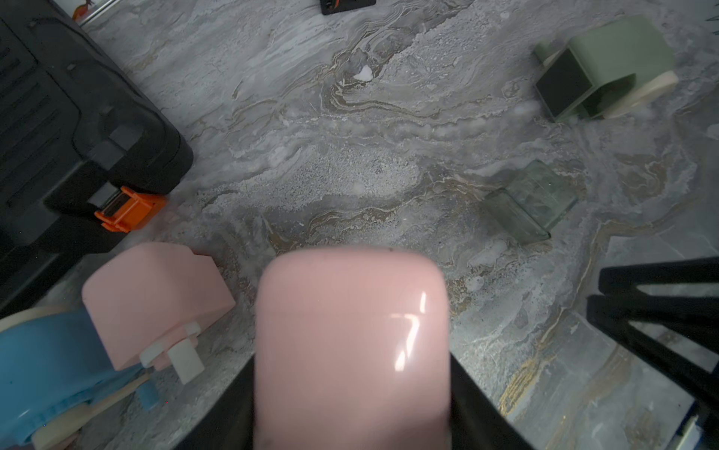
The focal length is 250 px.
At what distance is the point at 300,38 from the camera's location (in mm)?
293

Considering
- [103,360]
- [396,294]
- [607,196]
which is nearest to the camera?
[396,294]

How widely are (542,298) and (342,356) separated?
0.783 ft

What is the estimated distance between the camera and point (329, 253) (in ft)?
0.227

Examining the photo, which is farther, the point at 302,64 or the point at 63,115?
the point at 302,64

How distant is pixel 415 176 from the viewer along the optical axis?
0.828 feet

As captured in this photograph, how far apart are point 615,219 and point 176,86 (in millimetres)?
474

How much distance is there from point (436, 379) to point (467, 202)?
8.16 inches

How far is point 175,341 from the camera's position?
161mm

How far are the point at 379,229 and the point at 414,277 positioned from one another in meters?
0.177

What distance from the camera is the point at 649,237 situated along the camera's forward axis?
232 mm

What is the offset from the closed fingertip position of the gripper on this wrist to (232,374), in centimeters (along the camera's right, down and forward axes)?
(-10.7, 8.2, 12.6)

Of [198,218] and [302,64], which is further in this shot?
[302,64]

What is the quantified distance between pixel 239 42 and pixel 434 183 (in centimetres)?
27.3

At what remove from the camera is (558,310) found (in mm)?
222

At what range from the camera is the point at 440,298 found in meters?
0.067

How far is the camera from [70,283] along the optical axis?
0.797 ft

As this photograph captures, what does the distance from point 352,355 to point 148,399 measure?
0.770 ft

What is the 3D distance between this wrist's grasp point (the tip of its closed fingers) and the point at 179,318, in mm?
130

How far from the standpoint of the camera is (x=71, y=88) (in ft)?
0.650

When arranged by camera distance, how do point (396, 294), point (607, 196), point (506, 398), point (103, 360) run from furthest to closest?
1. point (607, 196)
2. point (506, 398)
3. point (103, 360)
4. point (396, 294)

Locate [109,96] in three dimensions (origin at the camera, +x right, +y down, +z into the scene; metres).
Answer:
(-0.191, -0.085, 0.195)

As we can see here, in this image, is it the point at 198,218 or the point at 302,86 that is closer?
the point at 198,218

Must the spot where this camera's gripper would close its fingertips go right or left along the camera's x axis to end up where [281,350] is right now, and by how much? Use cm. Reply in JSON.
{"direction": "left", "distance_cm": 1.9}

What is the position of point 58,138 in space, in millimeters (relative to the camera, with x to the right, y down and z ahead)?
(-223, -52, 189)

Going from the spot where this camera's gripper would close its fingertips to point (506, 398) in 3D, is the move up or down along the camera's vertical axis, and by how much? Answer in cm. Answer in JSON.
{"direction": "down", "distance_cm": 9.4}

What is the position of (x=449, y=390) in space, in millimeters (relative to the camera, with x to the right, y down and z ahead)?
(28, 48, 73)
